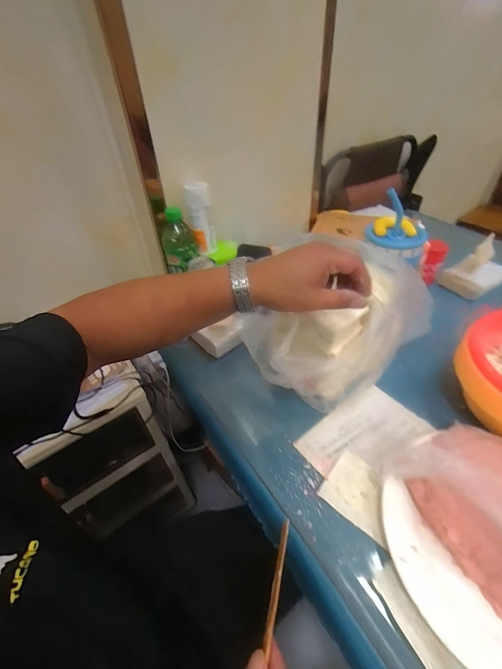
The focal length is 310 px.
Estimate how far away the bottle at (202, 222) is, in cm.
59.0
